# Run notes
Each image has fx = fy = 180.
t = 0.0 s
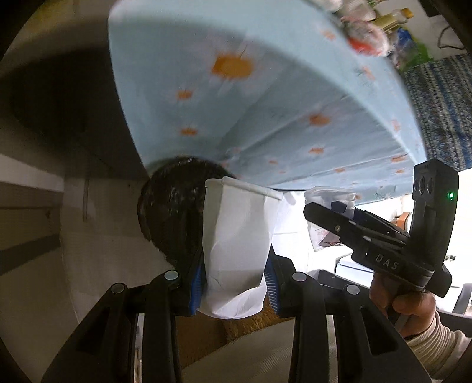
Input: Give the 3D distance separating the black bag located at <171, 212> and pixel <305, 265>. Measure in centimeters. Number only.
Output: 113.5
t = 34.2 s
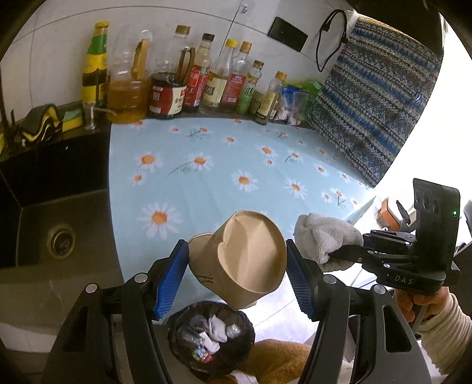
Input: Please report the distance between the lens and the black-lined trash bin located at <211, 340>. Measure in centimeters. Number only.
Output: 44.7
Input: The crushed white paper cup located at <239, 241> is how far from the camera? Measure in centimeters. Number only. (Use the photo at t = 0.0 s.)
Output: 8.8
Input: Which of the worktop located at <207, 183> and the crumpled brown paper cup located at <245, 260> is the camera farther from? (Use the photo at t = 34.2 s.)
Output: worktop
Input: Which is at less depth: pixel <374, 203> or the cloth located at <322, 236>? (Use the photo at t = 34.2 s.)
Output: cloth located at <322, 236>
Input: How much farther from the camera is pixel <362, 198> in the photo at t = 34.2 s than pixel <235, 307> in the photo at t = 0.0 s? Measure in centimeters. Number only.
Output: 44.3
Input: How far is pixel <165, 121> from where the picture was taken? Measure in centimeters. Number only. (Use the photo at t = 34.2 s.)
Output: 42.0
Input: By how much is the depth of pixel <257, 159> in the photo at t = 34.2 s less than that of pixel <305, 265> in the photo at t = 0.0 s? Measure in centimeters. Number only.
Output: 79.4
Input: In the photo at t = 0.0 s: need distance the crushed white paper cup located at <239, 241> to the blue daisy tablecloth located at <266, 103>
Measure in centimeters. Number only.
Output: 11.8
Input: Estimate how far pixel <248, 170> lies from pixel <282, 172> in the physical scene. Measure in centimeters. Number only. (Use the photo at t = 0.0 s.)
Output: 8.1
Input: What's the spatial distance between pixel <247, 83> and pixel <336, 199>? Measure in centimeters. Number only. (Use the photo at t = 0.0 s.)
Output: 15.5
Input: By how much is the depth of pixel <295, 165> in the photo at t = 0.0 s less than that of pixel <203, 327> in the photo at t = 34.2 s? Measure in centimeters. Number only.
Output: 13.3
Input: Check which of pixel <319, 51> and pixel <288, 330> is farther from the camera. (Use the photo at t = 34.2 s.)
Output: pixel <288, 330>
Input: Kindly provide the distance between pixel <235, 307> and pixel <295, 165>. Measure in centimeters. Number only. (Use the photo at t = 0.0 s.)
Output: 29.5
